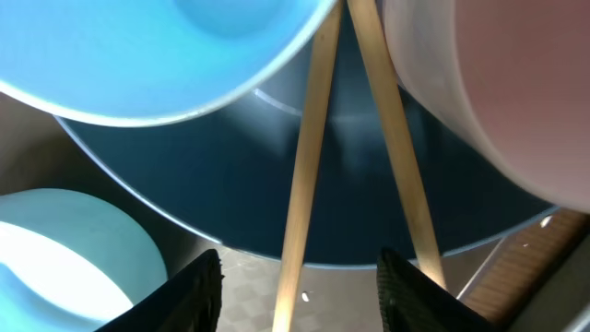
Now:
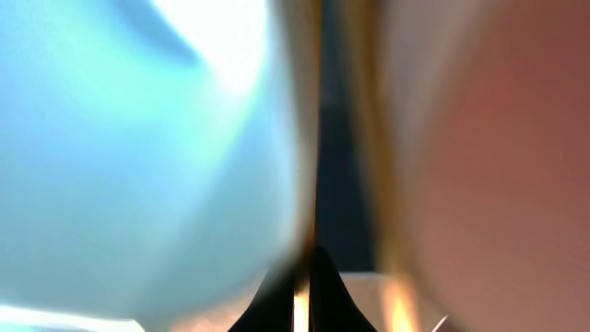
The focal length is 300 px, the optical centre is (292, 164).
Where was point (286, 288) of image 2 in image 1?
on the gripper
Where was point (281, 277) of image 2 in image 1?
on the gripper
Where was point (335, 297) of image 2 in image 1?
on the gripper
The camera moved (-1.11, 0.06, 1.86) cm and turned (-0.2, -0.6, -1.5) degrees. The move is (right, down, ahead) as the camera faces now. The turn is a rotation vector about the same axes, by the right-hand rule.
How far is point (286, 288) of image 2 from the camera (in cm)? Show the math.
Same point in image 1: it moves with the camera, so can't triangulate
Depth ~ 6.7 cm
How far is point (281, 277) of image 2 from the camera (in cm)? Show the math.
Same point in image 1: it moves with the camera, so can't triangulate
Depth ~ 7.3 cm
